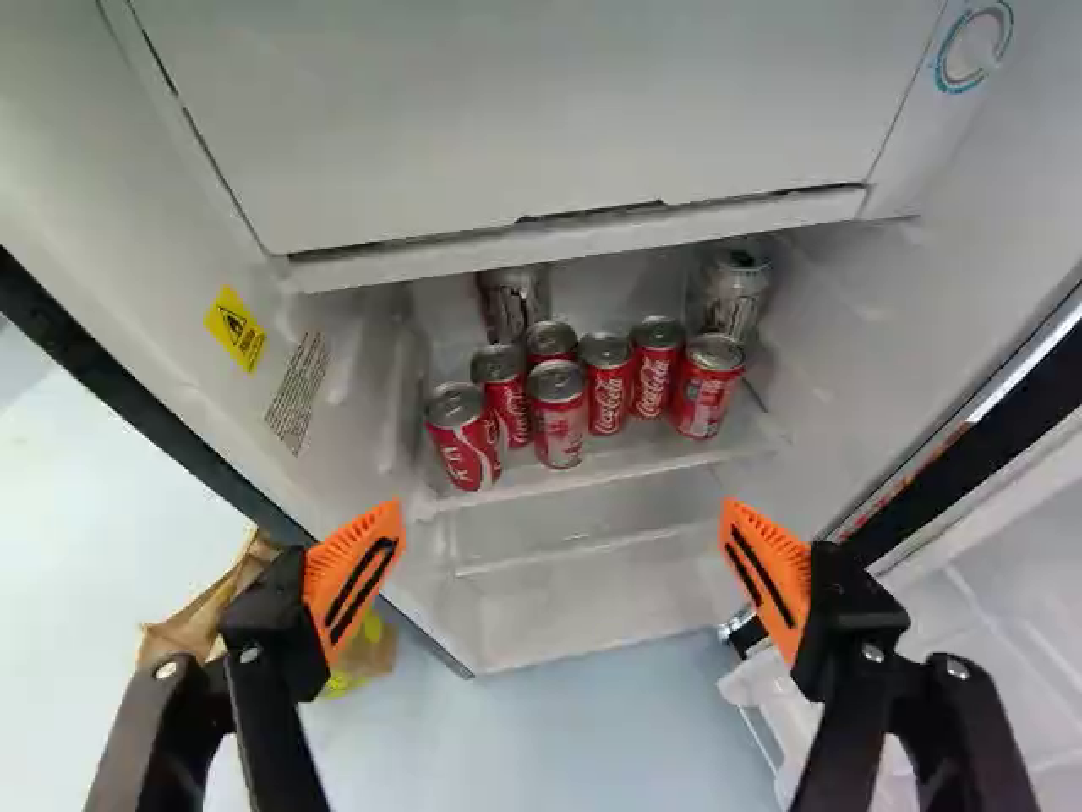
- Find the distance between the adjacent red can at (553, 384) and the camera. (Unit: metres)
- 0.357 m
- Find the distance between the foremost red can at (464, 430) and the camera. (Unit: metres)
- 0.336 m
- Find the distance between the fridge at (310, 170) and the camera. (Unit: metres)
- 0.173 m
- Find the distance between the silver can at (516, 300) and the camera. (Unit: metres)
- 0.421 m
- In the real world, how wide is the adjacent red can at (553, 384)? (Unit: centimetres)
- 4.7 cm
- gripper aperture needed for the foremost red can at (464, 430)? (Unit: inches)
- 2.1 in
